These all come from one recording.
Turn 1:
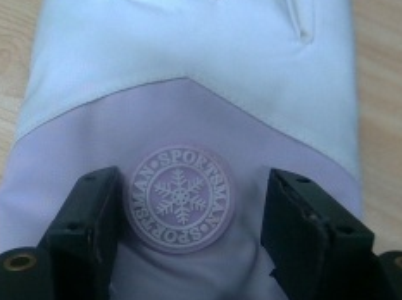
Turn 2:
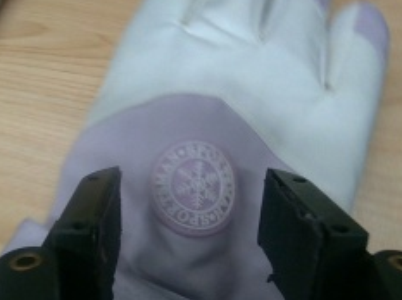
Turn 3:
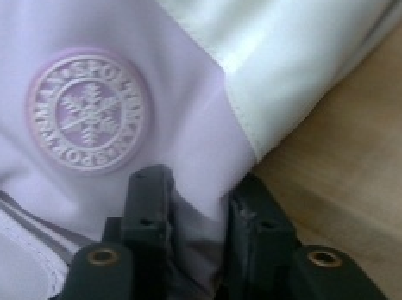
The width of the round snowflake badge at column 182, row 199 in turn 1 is 2.6cm.
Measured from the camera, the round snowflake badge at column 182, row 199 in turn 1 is 9.5cm away.
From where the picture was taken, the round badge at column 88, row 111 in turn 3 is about 9.4cm away.
